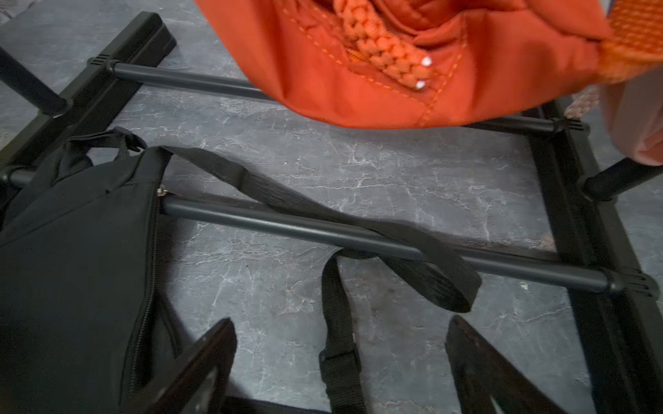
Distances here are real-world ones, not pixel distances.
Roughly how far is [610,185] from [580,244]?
0.05 meters

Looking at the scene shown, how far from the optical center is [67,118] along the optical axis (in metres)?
0.26

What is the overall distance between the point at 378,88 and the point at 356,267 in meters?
0.14

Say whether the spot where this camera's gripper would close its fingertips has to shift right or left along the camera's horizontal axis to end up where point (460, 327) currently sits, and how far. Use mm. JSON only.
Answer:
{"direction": "right", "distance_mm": 45}

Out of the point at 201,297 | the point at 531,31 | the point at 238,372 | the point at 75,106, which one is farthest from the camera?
the point at 75,106

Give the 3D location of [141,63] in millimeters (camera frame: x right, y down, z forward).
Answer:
(-276, -180, 329)

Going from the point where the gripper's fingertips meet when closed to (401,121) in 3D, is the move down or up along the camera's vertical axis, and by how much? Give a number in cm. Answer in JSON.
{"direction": "up", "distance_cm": 9.4}

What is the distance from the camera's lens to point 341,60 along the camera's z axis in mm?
136

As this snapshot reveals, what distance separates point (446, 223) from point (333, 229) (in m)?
0.12

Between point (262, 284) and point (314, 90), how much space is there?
0.16 m

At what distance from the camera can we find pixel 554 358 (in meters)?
0.18

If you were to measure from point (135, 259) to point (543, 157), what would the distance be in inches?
16.27

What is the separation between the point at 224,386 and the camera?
0.09 m

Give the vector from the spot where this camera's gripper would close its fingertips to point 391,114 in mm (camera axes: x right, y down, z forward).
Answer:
(32, -98, 42)

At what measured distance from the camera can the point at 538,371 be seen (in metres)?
0.18

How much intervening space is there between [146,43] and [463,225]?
480mm

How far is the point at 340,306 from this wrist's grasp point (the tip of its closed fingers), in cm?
10.8

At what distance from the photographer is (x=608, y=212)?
0.667 feet

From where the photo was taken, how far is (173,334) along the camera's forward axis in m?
0.19

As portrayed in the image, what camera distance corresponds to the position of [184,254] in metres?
0.22

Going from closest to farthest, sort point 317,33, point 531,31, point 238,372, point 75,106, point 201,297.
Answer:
point 531,31, point 317,33, point 238,372, point 201,297, point 75,106

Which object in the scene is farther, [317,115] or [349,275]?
[349,275]

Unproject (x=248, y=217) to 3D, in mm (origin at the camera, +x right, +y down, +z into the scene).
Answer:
(-77, 14, 206)

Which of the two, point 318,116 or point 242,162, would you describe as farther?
point 242,162

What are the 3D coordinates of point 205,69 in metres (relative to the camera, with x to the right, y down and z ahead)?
(-0.199, -0.187, 0.355)

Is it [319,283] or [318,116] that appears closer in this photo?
[318,116]

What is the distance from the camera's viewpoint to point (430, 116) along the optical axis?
0.13 metres
